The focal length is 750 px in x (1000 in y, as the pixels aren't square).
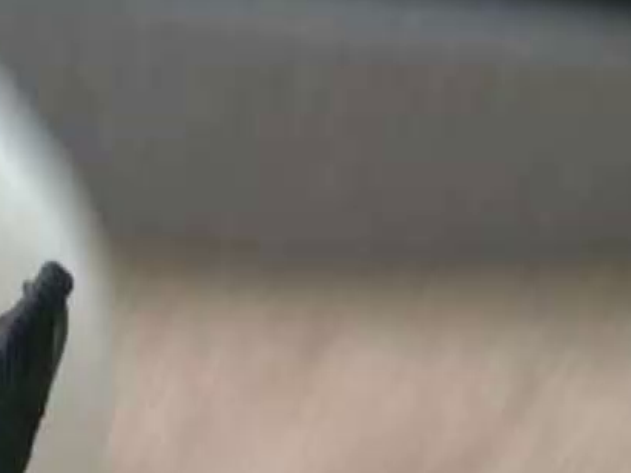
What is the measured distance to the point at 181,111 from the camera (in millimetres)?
564

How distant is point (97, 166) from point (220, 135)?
10.1 centimetres

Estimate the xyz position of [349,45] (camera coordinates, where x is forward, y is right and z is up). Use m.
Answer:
(0.554, 0.025, 0.103)

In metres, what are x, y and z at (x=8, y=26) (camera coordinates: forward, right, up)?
(0.538, -0.215, 0.109)

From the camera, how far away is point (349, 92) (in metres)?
0.57

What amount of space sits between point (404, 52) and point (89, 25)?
0.23 m

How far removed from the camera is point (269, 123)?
0.57 m

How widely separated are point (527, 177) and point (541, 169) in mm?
13

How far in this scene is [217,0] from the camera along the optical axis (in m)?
0.53

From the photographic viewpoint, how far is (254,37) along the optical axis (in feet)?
1.77

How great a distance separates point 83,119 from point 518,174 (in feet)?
1.15

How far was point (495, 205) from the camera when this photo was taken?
64.4 cm

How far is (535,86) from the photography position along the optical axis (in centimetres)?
59.5

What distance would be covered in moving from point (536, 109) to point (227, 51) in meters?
0.25

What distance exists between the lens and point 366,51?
0.56 metres

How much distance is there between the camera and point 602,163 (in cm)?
64.7

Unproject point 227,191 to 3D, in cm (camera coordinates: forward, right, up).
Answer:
(60.0, -6.9, 2.6)

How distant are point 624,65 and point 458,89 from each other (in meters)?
0.14
